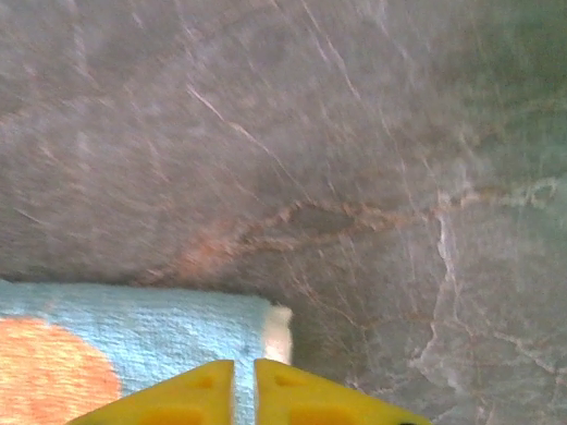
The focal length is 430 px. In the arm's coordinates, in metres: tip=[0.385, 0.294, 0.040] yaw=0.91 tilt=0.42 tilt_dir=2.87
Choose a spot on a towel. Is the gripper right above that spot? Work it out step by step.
Towel: pixel (1, 361)
Where the gripper would land: (254, 355)
Error right in the image ≈ -0.071 m
Error up in the image ≈ -0.006 m
Image right, in the arm's axes = (cos(yaw), sin(yaw)) = (cos(0.91), sin(0.91)) = (0.614, 0.790)
Image up, in the arm's axes = (-sin(yaw), cos(yaw)) = (-0.790, 0.614)
Move = error right · image right + error up · image up = -0.071 · (0.614, 0.790) + (-0.006) · (-0.790, 0.614) = (-0.039, -0.060) m
Target = tip + move = (0.385, 0.294) + (-0.039, -0.060) = (0.346, 0.234) m
Length of the move = √((-0.039)² + (-0.060)²) = 0.072 m
Lined up (within 0.02 m)? 0.072 ≥ 0.02, so no
